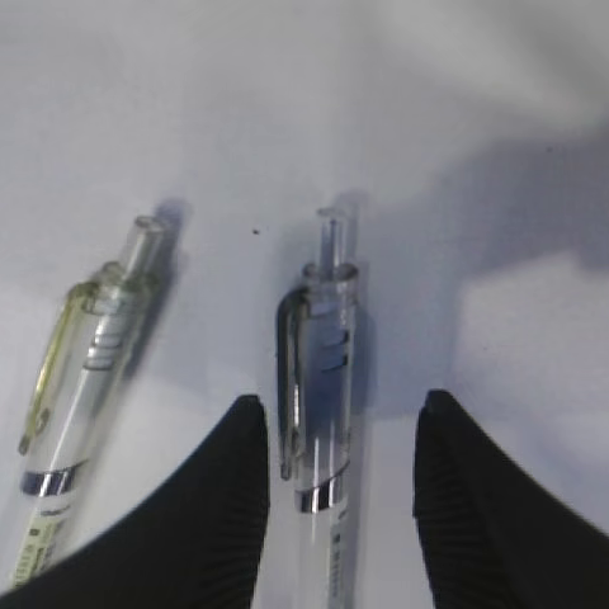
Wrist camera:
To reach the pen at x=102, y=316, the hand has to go left.
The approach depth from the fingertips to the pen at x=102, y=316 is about 0.3 in.
